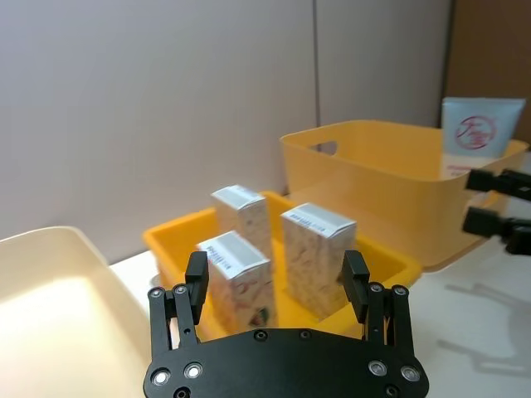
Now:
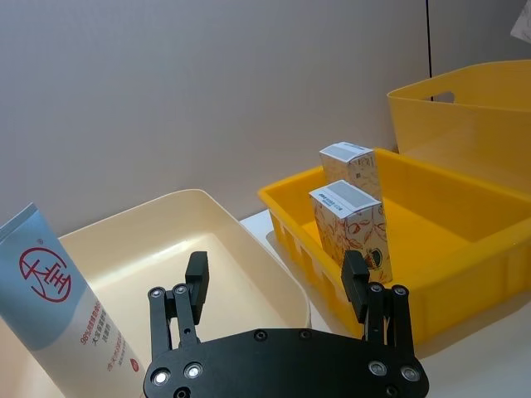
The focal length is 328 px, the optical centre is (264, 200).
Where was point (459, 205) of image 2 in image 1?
hidden
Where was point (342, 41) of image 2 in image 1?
[239, 82]
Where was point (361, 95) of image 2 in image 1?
[256, 136]
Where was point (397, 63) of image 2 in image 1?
[289, 110]
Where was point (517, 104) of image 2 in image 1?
[384, 158]
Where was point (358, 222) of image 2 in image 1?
[246, 282]
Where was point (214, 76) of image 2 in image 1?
[98, 101]
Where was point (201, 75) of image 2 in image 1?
[81, 98]
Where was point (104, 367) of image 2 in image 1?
out of view
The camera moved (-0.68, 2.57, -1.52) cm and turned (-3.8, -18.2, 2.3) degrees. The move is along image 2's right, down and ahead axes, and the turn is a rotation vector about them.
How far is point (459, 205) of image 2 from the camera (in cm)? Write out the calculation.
In image 1: hidden, so can't triangulate
Depth ≈ 32.3 cm
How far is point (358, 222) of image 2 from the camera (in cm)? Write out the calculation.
In image 1: (246, 282)
Lens distortion: small
With the camera's turn undone = (246, 282) rotated by (3.8, 18.2, -2.3) degrees = (355, 260)
Parallax in y = 260 - 222 = 38 px
Pixels from centre = 260 - 200 = 60 px
Depth = (focal length · move down - pixels from centre · move ahead) / parallax = (328 · 2.57 - 60 · (-1.52)) / 38 = (842.96 - (-91.2)) / 38 = 934.16 / 38 = 24.6 cm
